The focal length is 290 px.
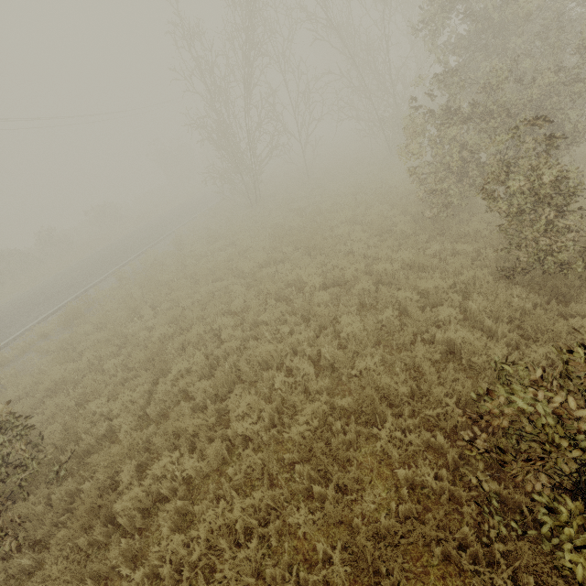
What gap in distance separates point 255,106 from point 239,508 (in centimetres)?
1858

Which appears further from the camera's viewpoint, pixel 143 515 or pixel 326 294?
pixel 326 294

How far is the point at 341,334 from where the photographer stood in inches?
243

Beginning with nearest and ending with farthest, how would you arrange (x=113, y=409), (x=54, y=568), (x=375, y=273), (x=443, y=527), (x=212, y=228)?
(x=443, y=527) → (x=54, y=568) → (x=113, y=409) → (x=375, y=273) → (x=212, y=228)

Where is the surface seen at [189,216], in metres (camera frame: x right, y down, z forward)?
(-8.37, -6.21, 23.81)

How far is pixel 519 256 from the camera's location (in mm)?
5707

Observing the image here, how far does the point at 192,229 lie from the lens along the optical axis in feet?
63.9

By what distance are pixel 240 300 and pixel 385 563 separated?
6.95 meters

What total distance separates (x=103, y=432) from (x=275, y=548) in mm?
4512

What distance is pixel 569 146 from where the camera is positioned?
28.0 ft

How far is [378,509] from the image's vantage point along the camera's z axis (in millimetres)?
3828

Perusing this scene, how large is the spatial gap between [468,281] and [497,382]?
2513 millimetres

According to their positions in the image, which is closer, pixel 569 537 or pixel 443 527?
pixel 569 537

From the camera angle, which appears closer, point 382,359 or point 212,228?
point 382,359

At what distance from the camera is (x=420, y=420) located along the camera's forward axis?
15.0 ft

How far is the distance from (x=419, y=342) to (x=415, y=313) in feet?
2.05

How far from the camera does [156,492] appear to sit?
4.76 m

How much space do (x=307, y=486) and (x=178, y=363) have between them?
4.46 meters

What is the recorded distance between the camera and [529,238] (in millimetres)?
5406

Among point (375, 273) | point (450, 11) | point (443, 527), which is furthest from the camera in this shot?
point (450, 11)

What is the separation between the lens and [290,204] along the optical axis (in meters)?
17.1

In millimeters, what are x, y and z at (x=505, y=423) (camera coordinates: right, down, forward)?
(1849, 1133, 2545)
